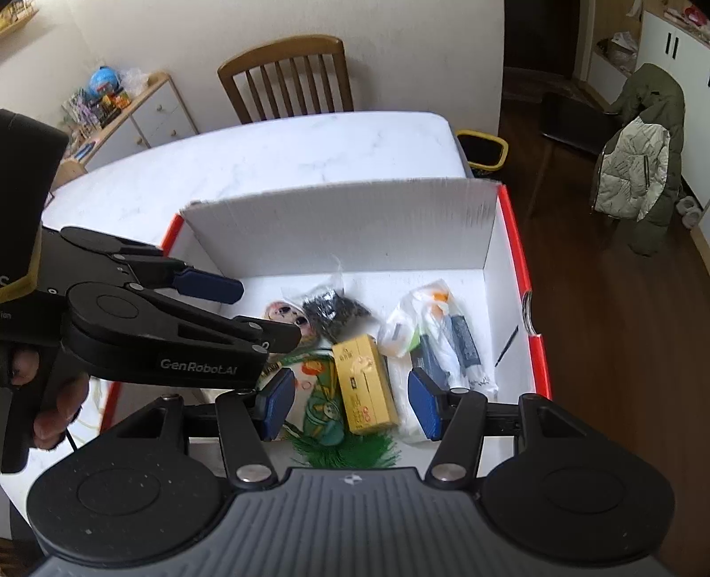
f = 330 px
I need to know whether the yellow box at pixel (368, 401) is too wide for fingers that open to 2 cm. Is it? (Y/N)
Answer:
Y.
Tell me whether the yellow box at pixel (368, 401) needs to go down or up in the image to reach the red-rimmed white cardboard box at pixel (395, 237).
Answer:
Up.
